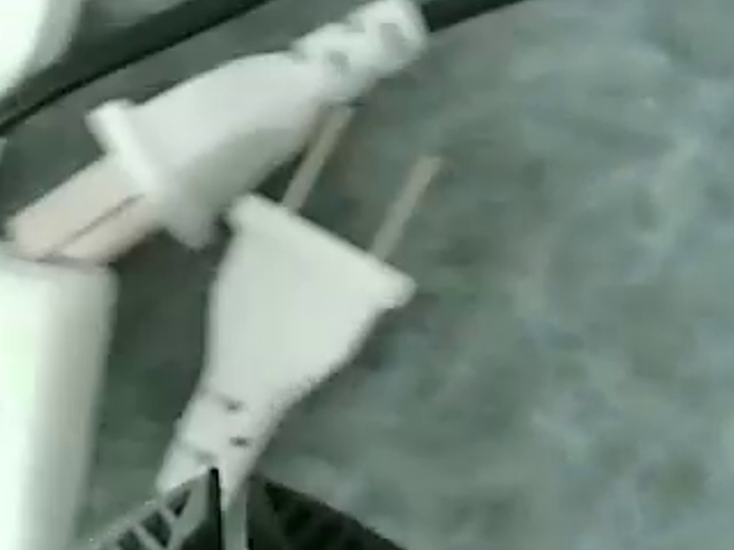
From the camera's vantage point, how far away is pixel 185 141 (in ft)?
0.43

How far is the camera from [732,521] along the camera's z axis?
0.15m

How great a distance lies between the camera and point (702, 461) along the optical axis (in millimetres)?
148

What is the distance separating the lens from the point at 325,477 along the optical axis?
148 mm

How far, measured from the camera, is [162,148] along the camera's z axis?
0.13 m

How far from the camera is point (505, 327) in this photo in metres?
0.14

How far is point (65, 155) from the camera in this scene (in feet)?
0.48

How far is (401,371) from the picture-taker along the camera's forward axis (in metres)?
0.15

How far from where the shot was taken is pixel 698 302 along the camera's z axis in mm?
144
